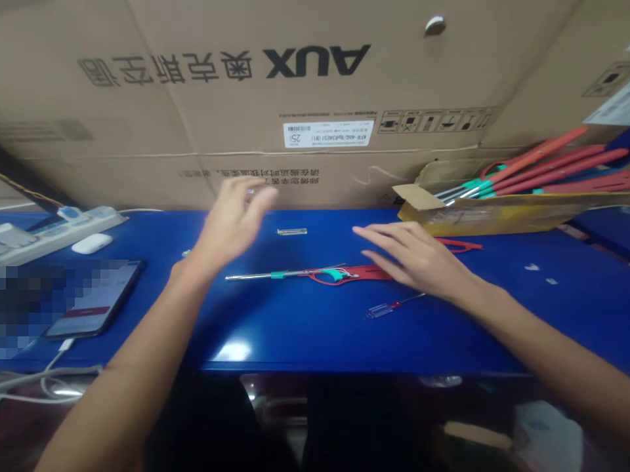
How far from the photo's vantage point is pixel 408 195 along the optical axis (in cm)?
39.8

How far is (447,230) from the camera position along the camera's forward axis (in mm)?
423

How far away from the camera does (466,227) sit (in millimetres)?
419

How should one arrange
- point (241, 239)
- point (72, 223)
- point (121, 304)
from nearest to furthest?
point (241, 239), point (121, 304), point (72, 223)

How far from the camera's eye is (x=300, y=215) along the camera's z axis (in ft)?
1.570

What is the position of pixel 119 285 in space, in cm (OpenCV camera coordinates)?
(-30.8, 10.2, 30.3)

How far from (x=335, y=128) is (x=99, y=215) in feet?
1.761

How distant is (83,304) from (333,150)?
20.26 inches

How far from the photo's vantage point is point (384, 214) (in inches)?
19.98

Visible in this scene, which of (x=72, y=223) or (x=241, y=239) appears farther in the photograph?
(x=72, y=223)

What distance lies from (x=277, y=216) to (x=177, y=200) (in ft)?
0.791

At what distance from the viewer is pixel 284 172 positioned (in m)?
0.416

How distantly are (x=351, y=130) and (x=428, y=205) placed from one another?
0.209m

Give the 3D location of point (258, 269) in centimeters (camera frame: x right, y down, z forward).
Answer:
(-10.0, 7.8, 35.9)

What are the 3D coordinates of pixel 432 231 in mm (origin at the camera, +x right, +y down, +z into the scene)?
(220, -12, 424)

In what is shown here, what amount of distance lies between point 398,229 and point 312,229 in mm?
207

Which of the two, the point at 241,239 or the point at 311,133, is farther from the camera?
the point at 311,133

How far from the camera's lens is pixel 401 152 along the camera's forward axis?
397mm

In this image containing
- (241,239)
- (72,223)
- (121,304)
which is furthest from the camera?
(72,223)

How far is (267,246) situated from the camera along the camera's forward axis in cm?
39.7

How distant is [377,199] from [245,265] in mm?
350

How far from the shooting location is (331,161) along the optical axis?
0.403m
